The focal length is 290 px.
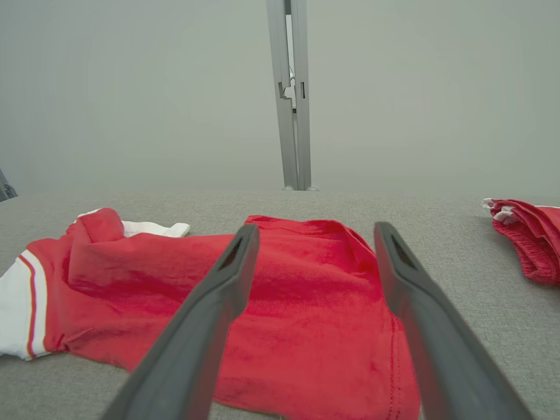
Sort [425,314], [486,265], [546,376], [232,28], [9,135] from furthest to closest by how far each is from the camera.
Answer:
1. [9,135]
2. [232,28]
3. [486,265]
4. [546,376]
5. [425,314]

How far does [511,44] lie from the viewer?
1.731 ft

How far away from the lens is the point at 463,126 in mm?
621

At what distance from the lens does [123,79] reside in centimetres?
75.4

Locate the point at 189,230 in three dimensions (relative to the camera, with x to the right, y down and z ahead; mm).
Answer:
(-113, 26, 374)

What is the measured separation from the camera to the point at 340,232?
300 mm

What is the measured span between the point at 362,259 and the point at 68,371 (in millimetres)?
252

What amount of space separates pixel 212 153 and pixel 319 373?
2.278ft

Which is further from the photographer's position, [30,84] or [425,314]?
[30,84]

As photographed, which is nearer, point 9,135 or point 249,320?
point 249,320

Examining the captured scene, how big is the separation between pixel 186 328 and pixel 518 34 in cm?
76.8

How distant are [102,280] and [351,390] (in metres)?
0.212

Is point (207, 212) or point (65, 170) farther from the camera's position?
point (65, 170)

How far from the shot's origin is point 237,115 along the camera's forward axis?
0.731 m

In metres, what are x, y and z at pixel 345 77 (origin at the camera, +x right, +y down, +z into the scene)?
(0.147, -0.298, 0.633)

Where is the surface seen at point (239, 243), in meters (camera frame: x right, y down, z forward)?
(-0.014, 0.011, 0.099)

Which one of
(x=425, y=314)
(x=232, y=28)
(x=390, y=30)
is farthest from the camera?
(x=232, y=28)

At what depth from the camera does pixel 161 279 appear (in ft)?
0.792

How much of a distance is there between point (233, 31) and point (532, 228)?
2.184 feet

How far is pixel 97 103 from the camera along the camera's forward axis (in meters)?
0.804

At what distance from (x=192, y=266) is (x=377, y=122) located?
1.892 feet

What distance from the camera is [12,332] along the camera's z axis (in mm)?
247

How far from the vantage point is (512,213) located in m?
0.281
